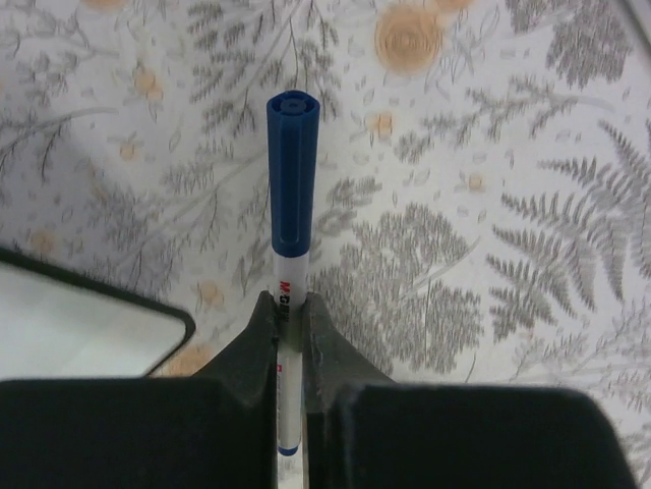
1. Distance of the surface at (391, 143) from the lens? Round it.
The depth of the surface at (391, 143) is 27 centimeters.
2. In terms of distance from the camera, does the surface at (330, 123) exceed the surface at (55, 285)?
yes
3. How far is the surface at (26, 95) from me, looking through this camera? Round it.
The surface at (26, 95) sits 25 centimeters from the camera.
